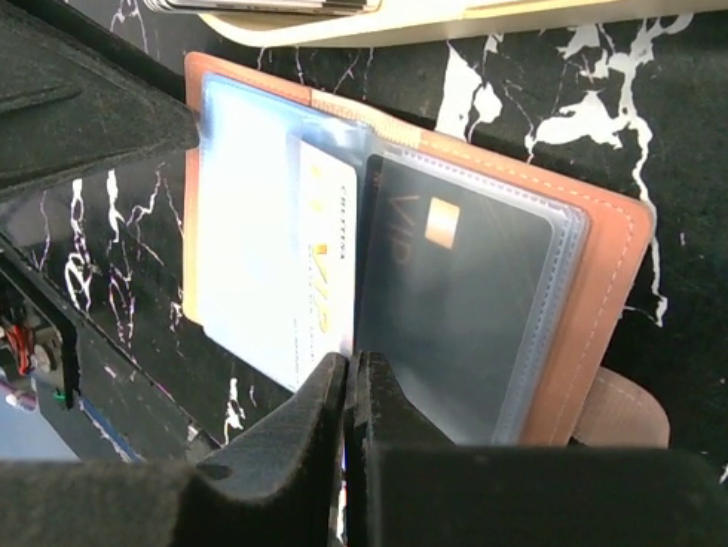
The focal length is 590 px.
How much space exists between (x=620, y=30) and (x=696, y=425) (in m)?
0.087

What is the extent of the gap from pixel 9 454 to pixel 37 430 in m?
0.116

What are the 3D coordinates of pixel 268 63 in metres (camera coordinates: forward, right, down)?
(0.184, -0.030, -0.065)

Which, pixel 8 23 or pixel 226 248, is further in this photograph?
pixel 226 248

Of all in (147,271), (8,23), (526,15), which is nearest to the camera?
(526,15)

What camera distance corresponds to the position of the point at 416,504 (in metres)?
0.036

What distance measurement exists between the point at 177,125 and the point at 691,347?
152mm

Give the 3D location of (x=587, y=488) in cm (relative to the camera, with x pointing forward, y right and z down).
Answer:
(3.2, 1.3, 1.2)

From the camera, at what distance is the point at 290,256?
16.2cm

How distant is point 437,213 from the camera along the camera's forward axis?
13.0 centimetres

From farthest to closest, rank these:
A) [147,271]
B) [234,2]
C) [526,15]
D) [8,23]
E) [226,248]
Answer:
[147,271] > [226,248] > [8,23] > [234,2] > [526,15]

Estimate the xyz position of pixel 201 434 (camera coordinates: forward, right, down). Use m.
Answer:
(0.282, -0.079, 0.078)

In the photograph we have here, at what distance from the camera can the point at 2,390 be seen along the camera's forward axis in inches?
18.80

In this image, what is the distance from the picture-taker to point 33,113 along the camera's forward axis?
166 mm

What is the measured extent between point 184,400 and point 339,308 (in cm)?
16.1

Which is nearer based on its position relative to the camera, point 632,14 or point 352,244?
point 632,14

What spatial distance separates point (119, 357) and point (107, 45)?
184 millimetres

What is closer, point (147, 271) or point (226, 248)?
point (226, 248)

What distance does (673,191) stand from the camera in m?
0.118

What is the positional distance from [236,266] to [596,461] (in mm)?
168

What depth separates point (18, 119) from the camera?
0.165 m

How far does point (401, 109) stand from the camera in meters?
0.157

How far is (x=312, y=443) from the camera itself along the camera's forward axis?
0.281 ft
